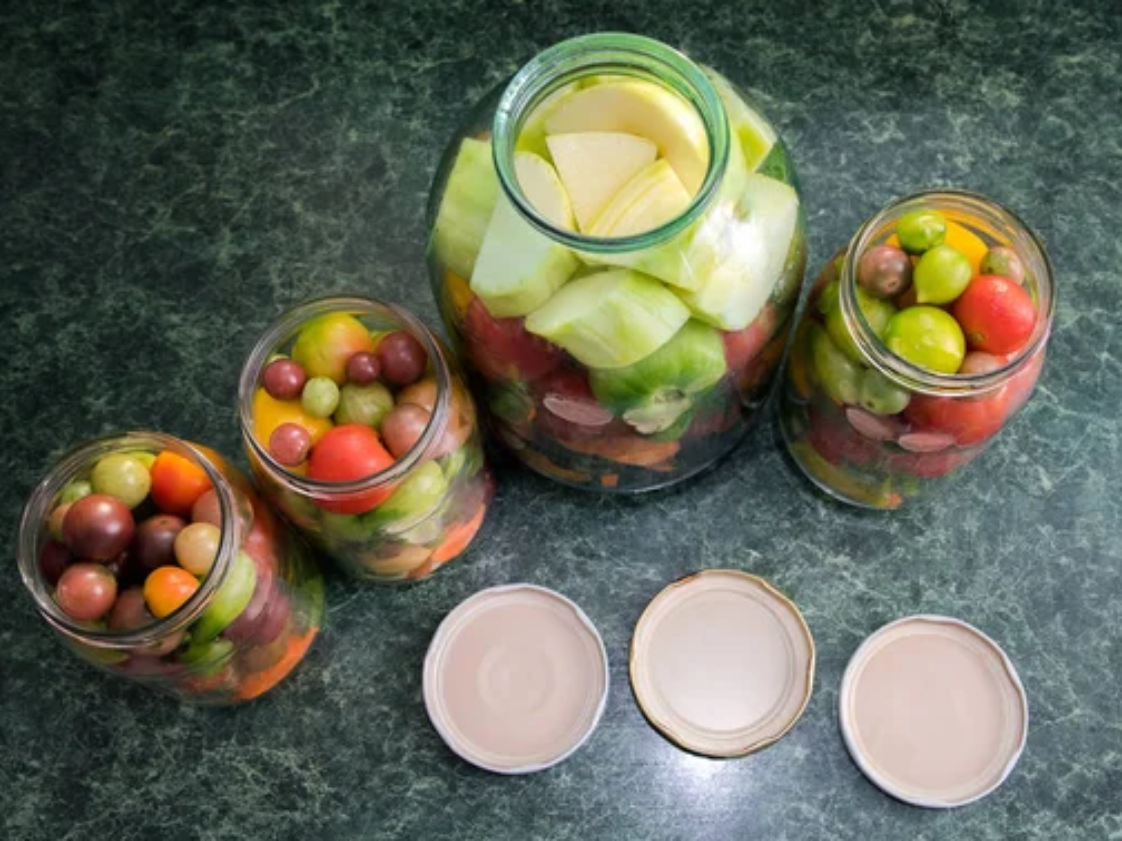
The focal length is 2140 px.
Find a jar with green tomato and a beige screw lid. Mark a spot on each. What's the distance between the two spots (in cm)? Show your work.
Jar with green tomato: at (916, 348), depth ≈ 87.4 cm
Beige screw lid: at (933, 710), depth ≈ 97.4 cm
Gap across the image ≈ 16.4 cm
Depth gap = 97.4 - 87.4 = 10.0 cm
Straight-line distance = √(gap across the image² + depth gap²) = √(16.4² + 10.0²) = 19.2 cm
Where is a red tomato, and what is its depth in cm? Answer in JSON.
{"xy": [960, 417], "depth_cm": 90.6}
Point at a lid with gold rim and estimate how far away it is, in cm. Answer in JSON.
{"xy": [722, 664], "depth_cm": 98.3}
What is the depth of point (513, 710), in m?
0.98
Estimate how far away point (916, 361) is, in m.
0.88
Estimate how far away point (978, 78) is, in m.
1.09
